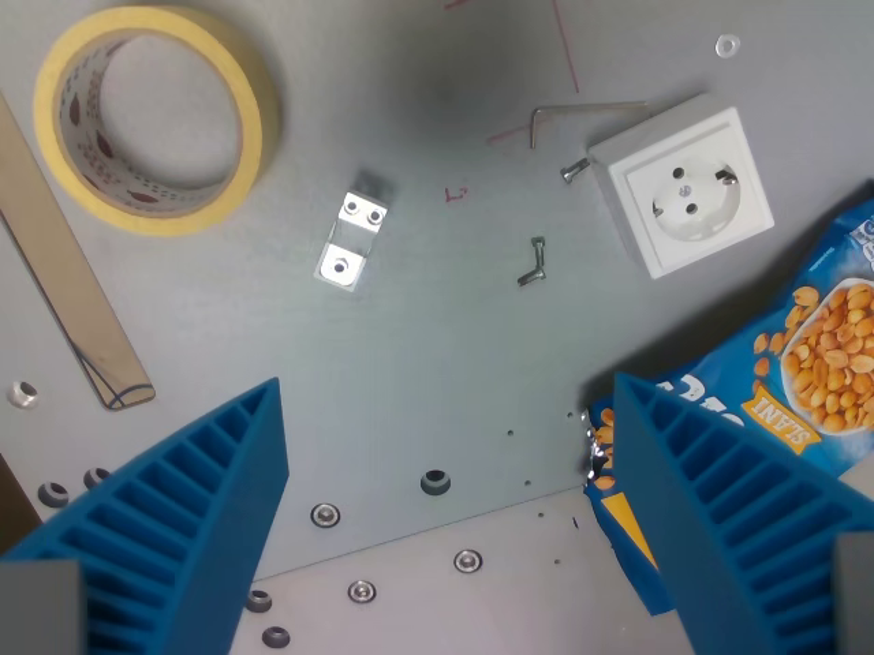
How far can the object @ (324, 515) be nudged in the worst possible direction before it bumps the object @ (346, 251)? 0.144m
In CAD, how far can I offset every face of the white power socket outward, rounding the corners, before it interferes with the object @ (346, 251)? 0.100m
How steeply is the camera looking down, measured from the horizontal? 70 deg
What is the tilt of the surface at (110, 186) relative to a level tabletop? 87 deg
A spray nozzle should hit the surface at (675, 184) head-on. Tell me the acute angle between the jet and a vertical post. 6 deg
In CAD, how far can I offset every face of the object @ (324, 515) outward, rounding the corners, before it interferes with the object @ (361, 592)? 0.039m
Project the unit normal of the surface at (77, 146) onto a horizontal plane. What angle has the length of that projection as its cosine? 2 deg
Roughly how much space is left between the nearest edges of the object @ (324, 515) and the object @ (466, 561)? 0.073m
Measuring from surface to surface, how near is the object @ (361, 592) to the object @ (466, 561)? 0.051m
